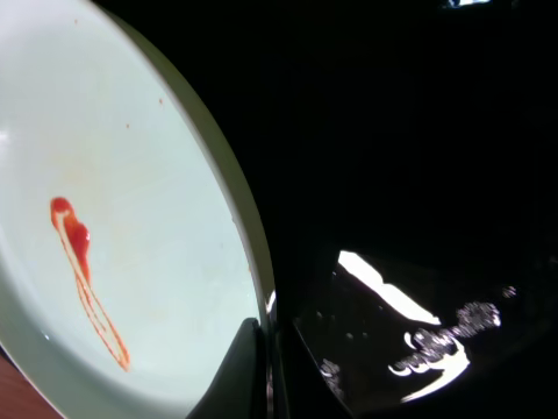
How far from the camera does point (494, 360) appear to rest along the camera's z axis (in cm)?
11.5

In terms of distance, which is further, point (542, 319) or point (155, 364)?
point (155, 364)

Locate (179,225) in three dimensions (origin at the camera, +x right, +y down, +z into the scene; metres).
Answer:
(-0.035, 0.006, 0.132)

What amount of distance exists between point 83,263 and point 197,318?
0.06 m

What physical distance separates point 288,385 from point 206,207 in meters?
0.07

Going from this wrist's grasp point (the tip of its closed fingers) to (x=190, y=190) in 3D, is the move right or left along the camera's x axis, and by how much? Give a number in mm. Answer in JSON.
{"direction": "left", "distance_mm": 24}

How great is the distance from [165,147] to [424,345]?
10.5 cm

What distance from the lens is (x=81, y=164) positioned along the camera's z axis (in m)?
0.14

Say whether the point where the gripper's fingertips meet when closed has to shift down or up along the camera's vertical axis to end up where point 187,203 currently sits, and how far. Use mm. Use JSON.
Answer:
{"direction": "up", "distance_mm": 37}

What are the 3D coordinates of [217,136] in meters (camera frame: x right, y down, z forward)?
(-0.019, -0.023, 0.117)

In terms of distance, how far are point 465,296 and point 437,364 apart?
28mm

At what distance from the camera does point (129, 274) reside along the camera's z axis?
0.494 feet

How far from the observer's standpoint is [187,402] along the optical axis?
0.508ft

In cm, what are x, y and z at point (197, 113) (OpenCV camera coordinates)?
(-2.6, -3.0, 11.6)

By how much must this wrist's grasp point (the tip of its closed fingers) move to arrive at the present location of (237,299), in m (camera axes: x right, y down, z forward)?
(-0.008, -0.004, 0.033)

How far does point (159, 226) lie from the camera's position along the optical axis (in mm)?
136

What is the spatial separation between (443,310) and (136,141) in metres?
0.11

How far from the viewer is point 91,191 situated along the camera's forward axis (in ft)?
0.47

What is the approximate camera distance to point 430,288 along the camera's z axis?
114 millimetres

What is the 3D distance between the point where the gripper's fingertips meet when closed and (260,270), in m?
0.02

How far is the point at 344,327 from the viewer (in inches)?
5.14

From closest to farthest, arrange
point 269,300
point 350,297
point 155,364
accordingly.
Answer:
point 269,300, point 350,297, point 155,364

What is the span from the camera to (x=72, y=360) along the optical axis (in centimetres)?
18.2

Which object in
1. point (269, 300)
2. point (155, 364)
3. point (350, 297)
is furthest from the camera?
point (155, 364)

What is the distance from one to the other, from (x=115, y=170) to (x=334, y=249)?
0.08 meters

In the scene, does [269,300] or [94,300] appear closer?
[269,300]

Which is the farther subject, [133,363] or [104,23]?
[133,363]
